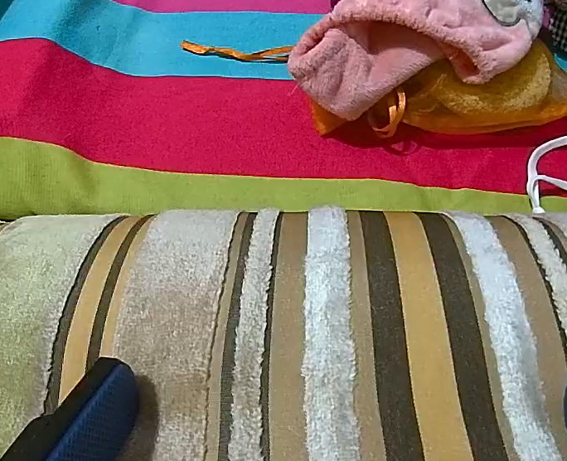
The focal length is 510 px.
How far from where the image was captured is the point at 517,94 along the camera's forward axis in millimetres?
224

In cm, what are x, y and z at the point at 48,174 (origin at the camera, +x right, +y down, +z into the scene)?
(-11.5, -2.6, 22.8)

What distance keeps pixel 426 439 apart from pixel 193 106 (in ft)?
0.68

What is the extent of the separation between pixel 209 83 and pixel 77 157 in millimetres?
82

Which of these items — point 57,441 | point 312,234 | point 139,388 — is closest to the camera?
point 57,441

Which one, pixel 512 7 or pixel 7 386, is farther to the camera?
pixel 512 7

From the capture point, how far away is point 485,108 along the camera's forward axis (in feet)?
0.73

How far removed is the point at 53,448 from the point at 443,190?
0.19 metres

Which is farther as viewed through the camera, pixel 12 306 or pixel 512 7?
pixel 512 7

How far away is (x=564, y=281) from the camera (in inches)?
4.75

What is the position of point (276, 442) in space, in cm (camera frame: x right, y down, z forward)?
(-0.2, 4.4, 10.0)

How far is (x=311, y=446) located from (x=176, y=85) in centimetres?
21.8

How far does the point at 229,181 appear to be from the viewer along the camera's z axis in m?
0.23

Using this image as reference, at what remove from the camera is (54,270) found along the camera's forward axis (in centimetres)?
13.8

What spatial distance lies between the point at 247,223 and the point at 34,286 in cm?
6.6

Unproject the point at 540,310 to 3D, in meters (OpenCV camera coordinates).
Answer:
(0.064, 0.021, 0.115)

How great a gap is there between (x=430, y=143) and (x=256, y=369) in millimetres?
166

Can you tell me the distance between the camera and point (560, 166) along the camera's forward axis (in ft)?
0.75

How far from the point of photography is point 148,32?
0.29 meters

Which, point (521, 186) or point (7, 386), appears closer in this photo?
point (7, 386)

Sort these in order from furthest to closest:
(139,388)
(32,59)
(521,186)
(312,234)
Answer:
(32,59), (521,186), (312,234), (139,388)

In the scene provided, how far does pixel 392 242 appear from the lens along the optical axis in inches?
5.42

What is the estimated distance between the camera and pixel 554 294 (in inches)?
4.64
